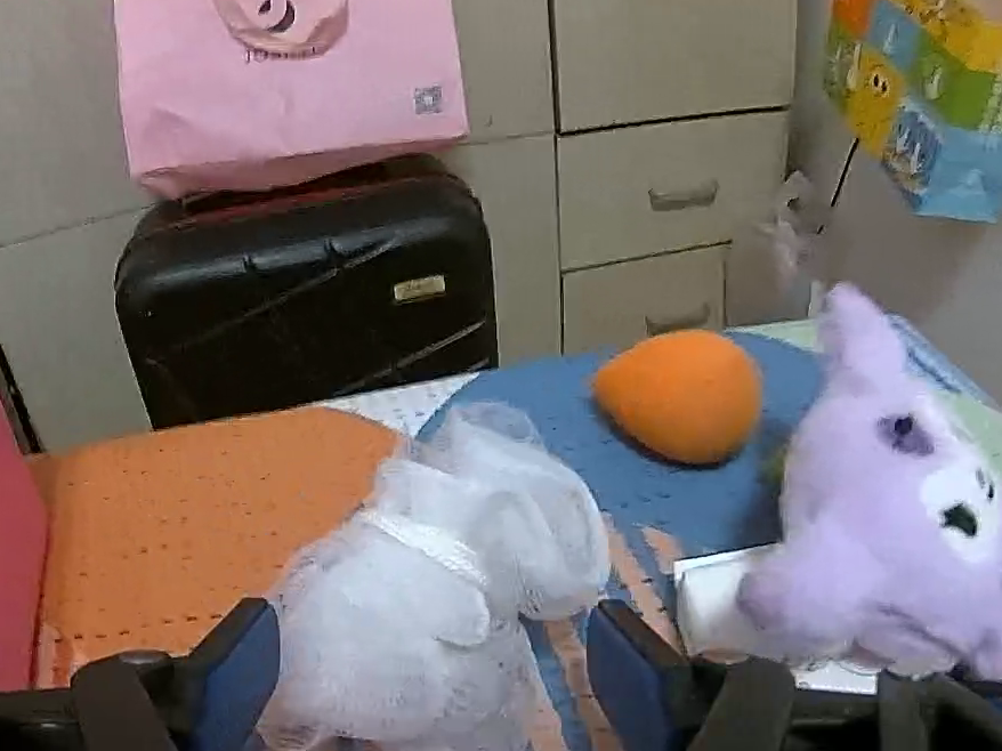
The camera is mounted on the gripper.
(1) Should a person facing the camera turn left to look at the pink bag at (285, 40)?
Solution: no
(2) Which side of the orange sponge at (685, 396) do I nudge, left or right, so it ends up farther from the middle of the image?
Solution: left
